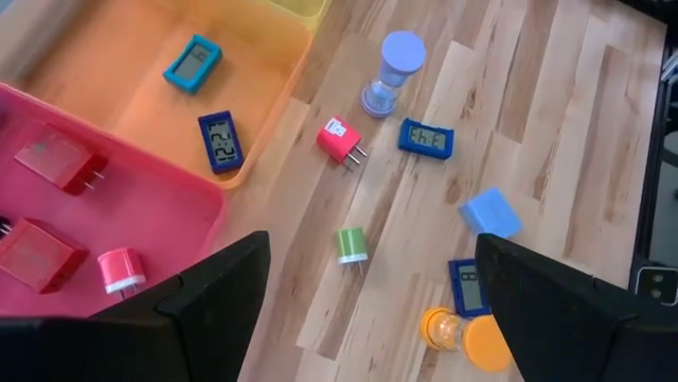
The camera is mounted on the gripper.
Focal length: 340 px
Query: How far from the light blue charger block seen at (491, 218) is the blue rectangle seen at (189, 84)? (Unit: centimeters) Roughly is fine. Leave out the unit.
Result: 36
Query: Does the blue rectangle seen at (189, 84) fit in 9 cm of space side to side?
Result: Yes
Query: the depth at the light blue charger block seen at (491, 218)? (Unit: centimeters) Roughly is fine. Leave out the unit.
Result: 38
